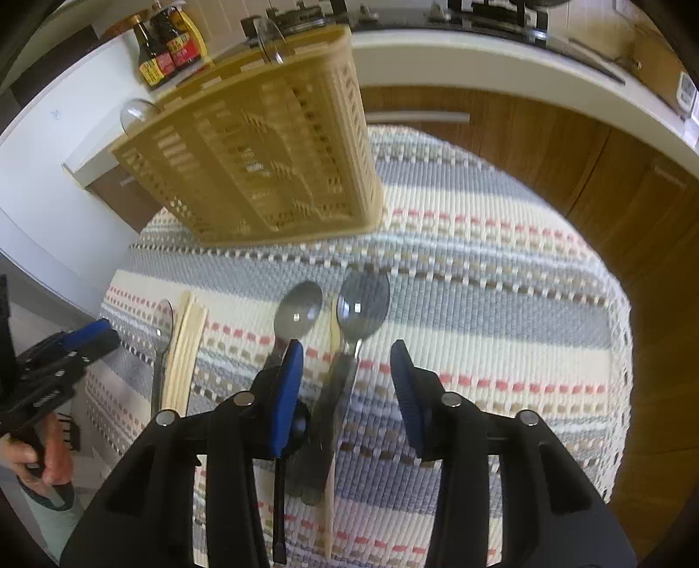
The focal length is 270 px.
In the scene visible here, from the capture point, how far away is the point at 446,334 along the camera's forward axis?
16.8cm

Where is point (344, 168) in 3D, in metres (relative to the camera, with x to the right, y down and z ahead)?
(-0.003, -0.071, 0.154)

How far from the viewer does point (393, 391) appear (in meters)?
0.16

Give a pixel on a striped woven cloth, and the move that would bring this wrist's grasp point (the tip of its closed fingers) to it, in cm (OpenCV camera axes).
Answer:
(503, 271), offset (11.3, -4.6, 4.7)

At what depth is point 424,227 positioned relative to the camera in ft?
0.67

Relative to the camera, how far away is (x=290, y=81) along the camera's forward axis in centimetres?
9.7

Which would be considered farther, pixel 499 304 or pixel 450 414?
pixel 499 304

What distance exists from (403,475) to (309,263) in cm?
17.0

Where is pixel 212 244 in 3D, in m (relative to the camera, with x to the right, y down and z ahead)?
(-0.137, -0.039, 0.244)

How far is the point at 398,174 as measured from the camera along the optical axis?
0.23 metres

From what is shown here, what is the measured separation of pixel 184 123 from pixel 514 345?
24.9 cm

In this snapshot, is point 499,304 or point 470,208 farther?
point 470,208

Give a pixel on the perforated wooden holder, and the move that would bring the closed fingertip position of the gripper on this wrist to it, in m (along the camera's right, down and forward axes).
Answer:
(262,153), offset (-0.052, -0.113, 0.010)

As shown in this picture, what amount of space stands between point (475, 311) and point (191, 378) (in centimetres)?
22.9

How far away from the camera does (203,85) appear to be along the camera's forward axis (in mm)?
145

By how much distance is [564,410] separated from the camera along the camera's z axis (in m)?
0.12

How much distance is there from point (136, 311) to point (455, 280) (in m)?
0.33

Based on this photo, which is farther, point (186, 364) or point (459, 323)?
point (186, 364)

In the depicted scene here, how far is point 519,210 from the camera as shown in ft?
0.63
